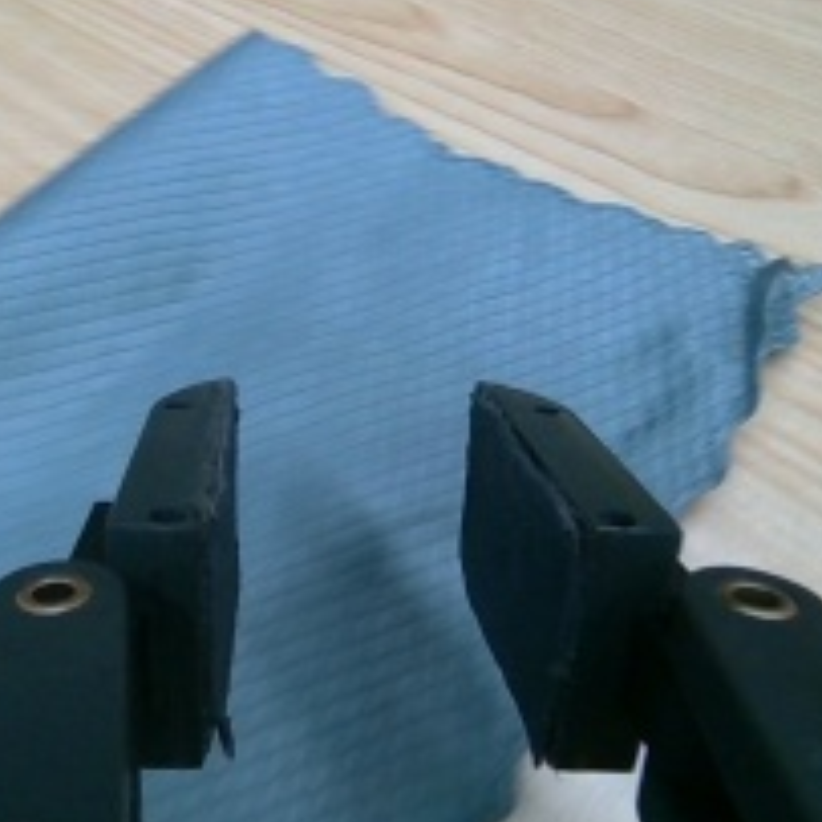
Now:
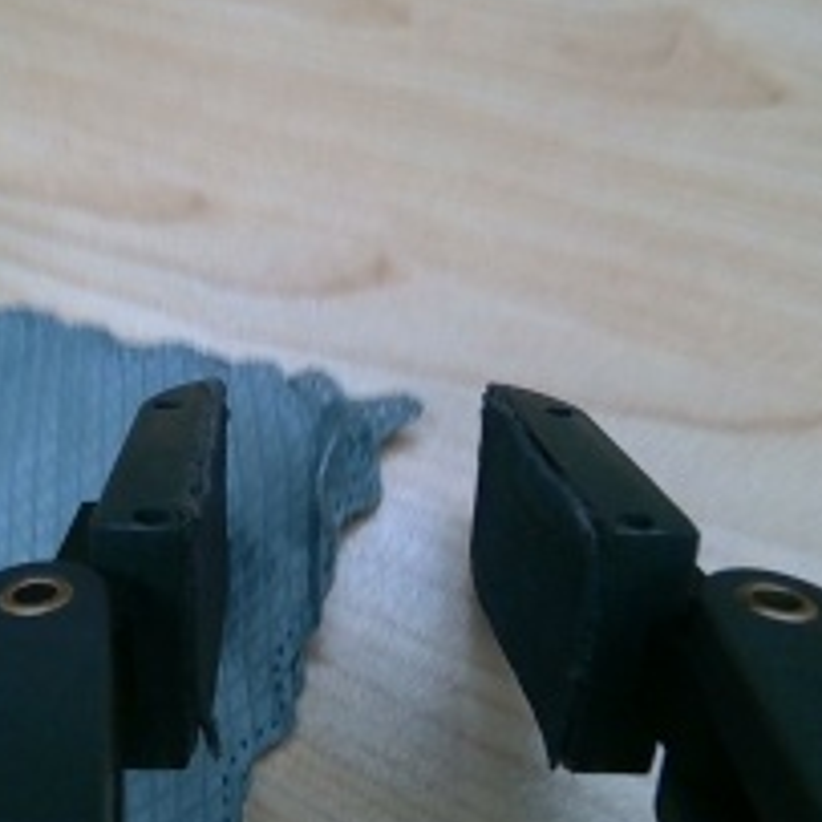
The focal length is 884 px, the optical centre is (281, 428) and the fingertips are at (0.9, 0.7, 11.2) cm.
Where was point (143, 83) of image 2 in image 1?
[580, 10]
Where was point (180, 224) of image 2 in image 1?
[614, 123]
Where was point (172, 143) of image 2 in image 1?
[606, 60]
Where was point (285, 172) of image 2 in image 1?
[707, 98]
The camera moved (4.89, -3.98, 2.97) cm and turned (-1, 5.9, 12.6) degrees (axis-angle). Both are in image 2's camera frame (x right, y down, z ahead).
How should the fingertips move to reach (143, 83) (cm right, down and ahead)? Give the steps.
Same point in image 1: (580, 10)
Lens distortion: small
Without the rotation = (580, 10) rotated by (1, -5.9, -12.6) degrees = (387, -44)
Parallax in x = 387 - 143 = 244 px
Pixels from centre = 387 - 281 = 106 px
Depth = (focal length × move right - pixels from centre × move ahead) / parallax = (884 × 4.89 - 106 × 2.97) / 244 = (4322.76 - 314.82) / 244 = 4007.94 / 244 = 16.4 cm
Right of the camera = (x - centre x) × depth / focal length = (143 - 281) × 16.4 / 884 = -2.6 cm
Down from the camera = (y - centre y) × depth / focal length = (83 - 428) × 16.4 / 884 = -6.4 cm
From the fingertips = (right, down, depth) - fingertips = (-2.6, -6.4, 16.4) - (0.9, 0.7, 11.2) = (-3.5, -7.1, 5.2) cm
Between the fingers? no
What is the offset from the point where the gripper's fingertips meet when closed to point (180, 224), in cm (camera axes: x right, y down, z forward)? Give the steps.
Same point in image 1: (614, 123)
Lens distortion: small
Without the rotation = (614, 123) rotated by (1, -5.9, -12.6) degrees = (443, 60)
Parallax in x = 443 - 180 = 263 px
Pixels from centre = 443 - 281 = 162 px
Depth = (focal length × move right - pixels from centre × move ahead) / parallax = (884 × 4.89 - 162 × 2.97) / 263 = (4322.76 - 481.14) / 263 = 3841.62 / 263 = 14.6 cm
Right of the camera = (x - centre x) × depth / focal length = (180 - 281) × 14.6 / 884 = -1.7 cm
Down from the camera = (y - centre y) × depth / focal length = (224 - 428) × 14.6 / 884 = -3.4 cm
From the fingertips = (right, down, depth) - fingertips = (-1.7, -3.4, 14.6) - (0.9, 0.7, 11.2) = (-2.6, -4.1, 3.4) cm
Between the fingers? no
